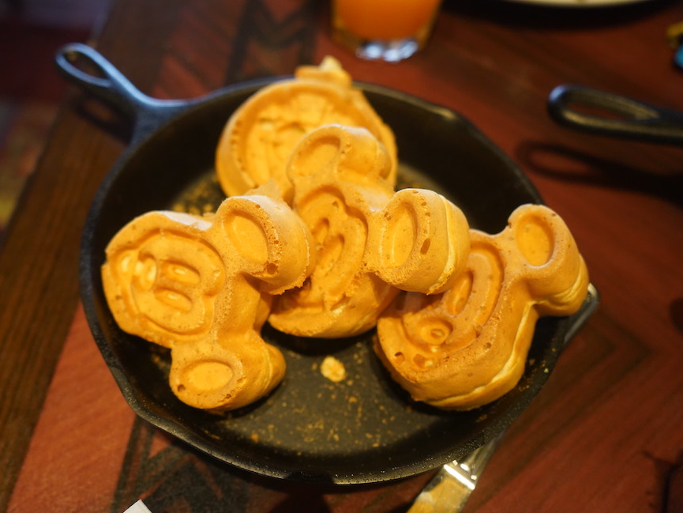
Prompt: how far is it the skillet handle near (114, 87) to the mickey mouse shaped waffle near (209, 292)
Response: 0.181 meters

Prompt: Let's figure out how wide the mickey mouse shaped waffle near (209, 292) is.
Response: 0.103 meters

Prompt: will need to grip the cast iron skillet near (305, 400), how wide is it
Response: 0.240 meters

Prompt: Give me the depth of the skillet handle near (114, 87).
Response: 0.448 meters

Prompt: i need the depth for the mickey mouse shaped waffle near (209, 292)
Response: 0.351 meters

